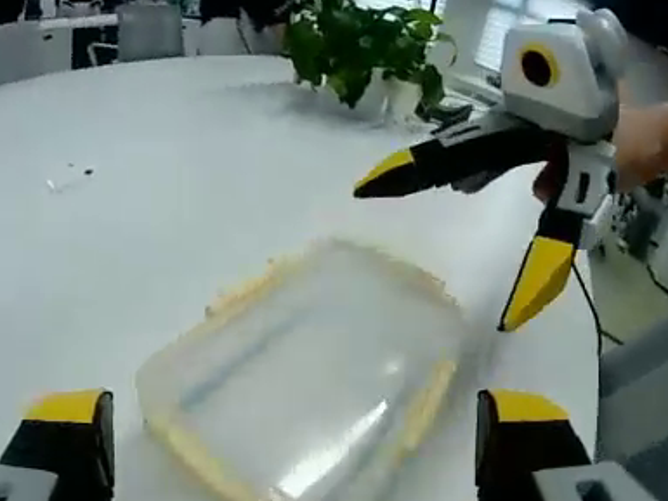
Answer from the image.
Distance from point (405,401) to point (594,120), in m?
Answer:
0.220 m
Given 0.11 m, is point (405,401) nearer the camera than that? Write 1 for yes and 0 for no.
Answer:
0
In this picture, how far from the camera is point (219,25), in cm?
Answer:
119.6 cm
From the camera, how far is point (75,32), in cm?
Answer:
190.3 cm
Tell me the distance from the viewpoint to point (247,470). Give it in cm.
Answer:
17.3 cm
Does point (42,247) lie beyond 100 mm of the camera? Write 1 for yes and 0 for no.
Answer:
1
